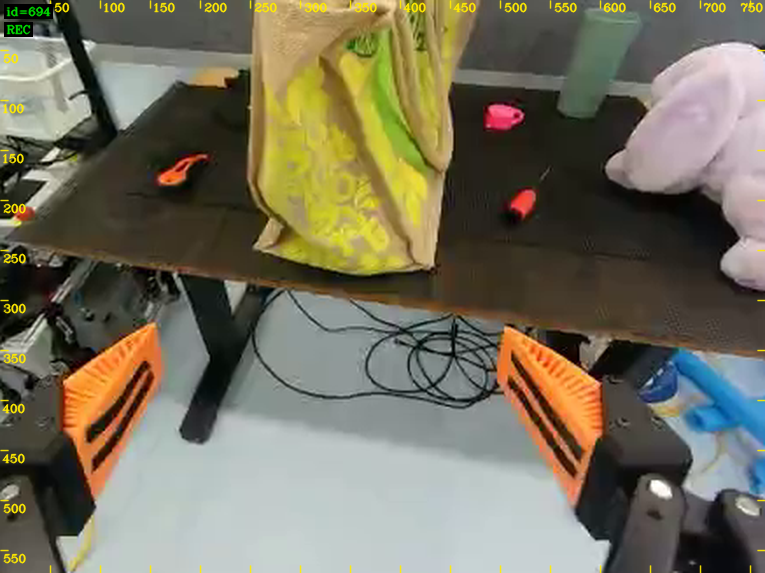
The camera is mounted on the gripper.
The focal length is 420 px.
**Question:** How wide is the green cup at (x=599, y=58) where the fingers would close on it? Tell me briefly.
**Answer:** Around 7.6 cm, I'd say.

